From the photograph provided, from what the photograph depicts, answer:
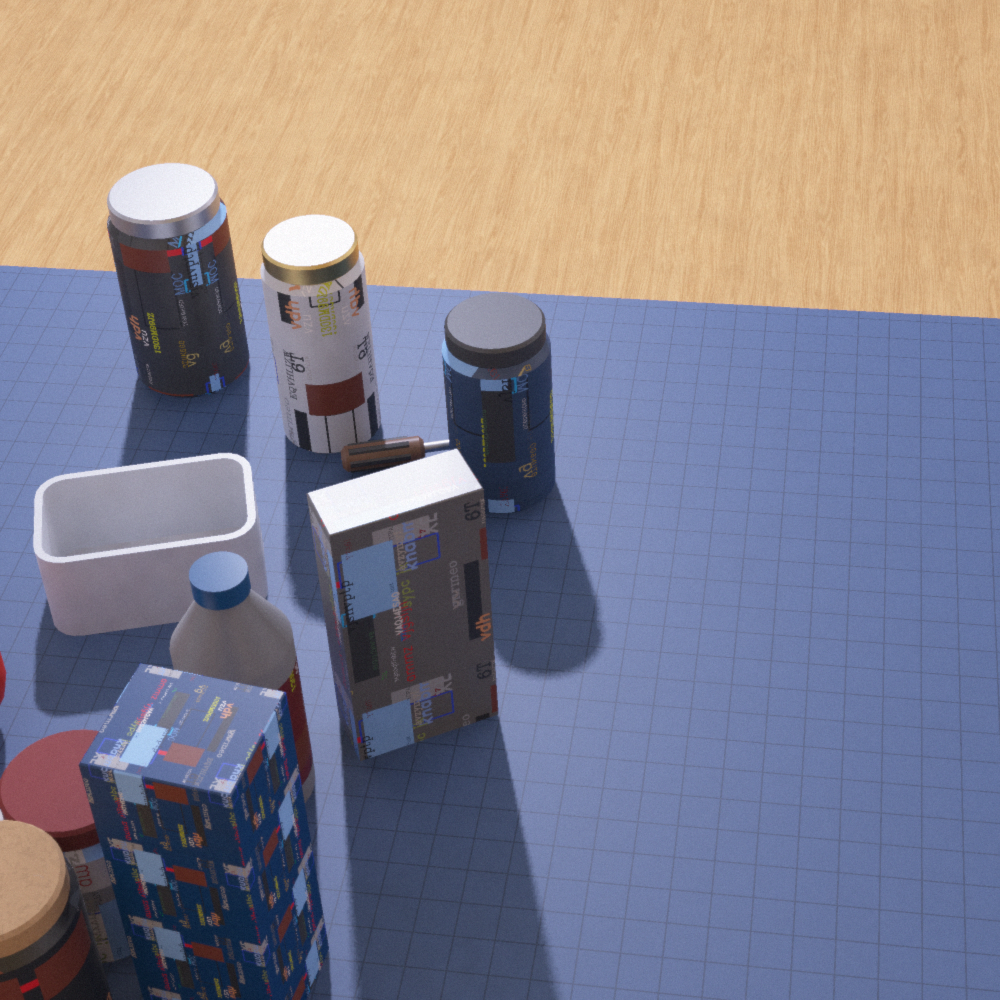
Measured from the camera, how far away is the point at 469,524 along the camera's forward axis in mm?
1048

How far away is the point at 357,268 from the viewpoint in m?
1.260

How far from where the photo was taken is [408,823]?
1.093 meters

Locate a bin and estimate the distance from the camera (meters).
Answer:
(139, 521), 1.264 meters

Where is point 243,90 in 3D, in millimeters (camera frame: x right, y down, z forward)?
(-402, -641, 3124)

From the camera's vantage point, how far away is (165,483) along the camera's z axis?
1.248m

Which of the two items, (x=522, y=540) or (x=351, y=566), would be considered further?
(x=522, y=540)

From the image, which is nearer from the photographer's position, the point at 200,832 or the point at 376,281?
the point at 200,832

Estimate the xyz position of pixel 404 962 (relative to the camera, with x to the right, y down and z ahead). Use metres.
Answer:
(-0.049, 0.237, 1.024)

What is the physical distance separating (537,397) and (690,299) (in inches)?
57.30

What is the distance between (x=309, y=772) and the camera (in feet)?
3.619

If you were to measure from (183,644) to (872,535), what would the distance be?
1.501ft

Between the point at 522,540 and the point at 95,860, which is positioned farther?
the point at 522,540

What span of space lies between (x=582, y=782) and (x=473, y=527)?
0.165m

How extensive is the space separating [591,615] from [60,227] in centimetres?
183.7

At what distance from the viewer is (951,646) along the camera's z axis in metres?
1.175

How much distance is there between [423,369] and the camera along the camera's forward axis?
1.401m

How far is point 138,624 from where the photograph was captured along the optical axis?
121.7 centimetres
